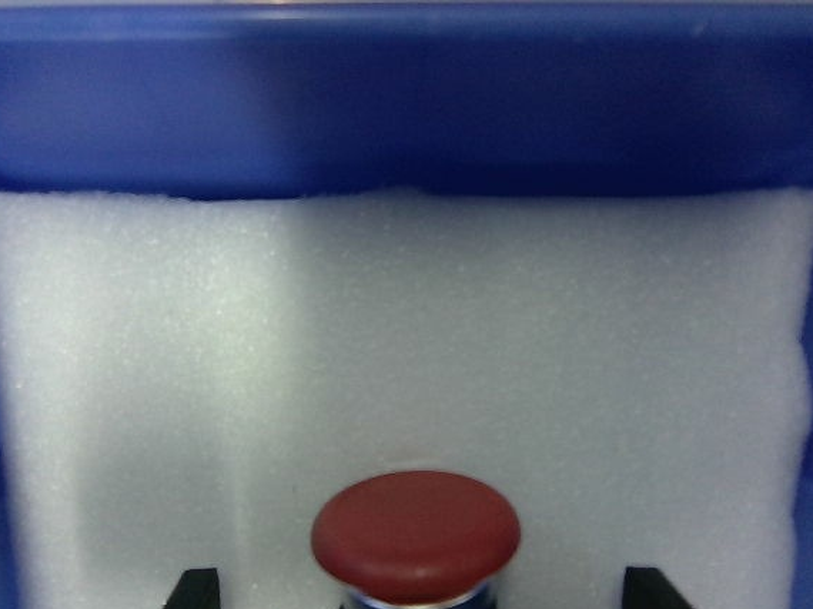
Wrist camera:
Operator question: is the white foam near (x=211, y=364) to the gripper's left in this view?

yes

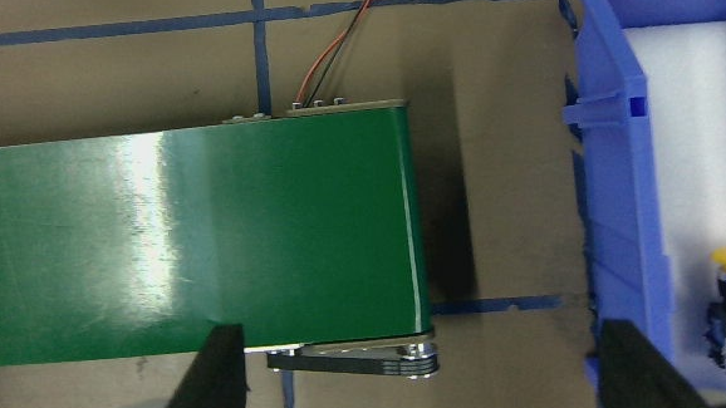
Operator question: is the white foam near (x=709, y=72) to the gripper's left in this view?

no

